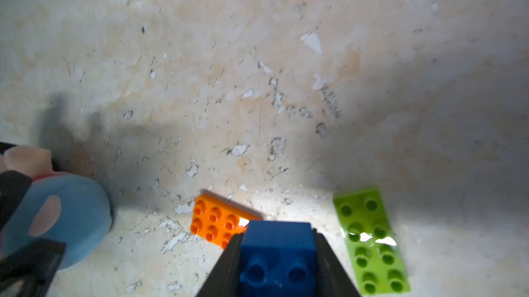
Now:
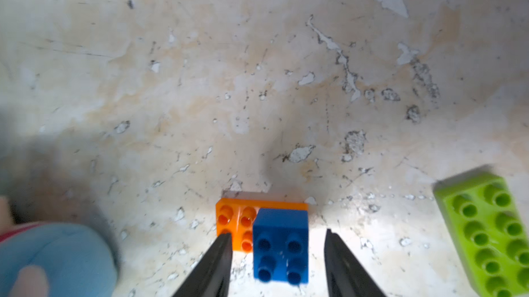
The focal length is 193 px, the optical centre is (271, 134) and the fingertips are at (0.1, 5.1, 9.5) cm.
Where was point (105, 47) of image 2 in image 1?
[125, 58]
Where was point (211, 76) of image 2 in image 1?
[186, 85]
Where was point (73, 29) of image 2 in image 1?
[108, 44]
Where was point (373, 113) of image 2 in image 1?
[292, 125]
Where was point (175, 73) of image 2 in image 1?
[164, 80]
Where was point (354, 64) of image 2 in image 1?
[281, 86]
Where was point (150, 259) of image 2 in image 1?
[134, 215]
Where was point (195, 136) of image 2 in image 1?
[172, 127]
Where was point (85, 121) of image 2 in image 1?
[107, 108]
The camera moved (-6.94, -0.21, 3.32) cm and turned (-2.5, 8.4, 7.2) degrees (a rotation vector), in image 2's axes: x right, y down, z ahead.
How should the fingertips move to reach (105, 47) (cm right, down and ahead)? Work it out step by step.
Match in image 1: (125, 58)
Lens distortion: small
Corrected for the turn = (125, 58) rotated by (2.5, -8.4, -7.2) degrees = (60, 60)
Parallax in x = 60 − 105 = -45 px
Pixels from centre = 60 − 271 = -211 px
Depth = (focal length × move right − pixels from centre × move ahead) / parallax = (193 × (-6.94) − (-211) × 3.32) / (-45) = (-1339.42 − (-700.52)) / (-45) = -638.9 / (-45) = 14.2 cm
Right of the camera ≈ -12.3 cm
Down from the camera ≈ -6.0 cm
Offset = (right, down, depth) − fingertips = (-12.3, -6.0, 14.2) − (0.1, 5.1, 9.5) = (-12.4, -11.1, 4.7) cm
Between the fingers? no
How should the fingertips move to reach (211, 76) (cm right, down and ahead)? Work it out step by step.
Match in image 1: (186, 85)
Lens distortion: small
Corrected for the turn = (186, 85) rotated by (2.5, -8.4, -7.2) degrees = (142, 85)
Parallax in x = 142 − 211 = -69 px
Pixels from centre = 142 − 271 = -129 px
Depth = (focal length × move right − pixels from centre × move ahead) / parallax = (193 × (-6.94) − (-129) × 3.32) / (-69) = (-1339.42 − (-428.28)) / (-69) = -911.14 / (-69) = 13.2 cm
Right of the camera ≈ -4.1 cm
Down from the camera ≈ -3.8 cm
Offset = (right, down, depth) − fingertips = (-4.1, -3.8, 13.2) − (0.1, 5.1, 9.5) = (-4.2, -8.9, 3.7) cm
Between the fingers? no
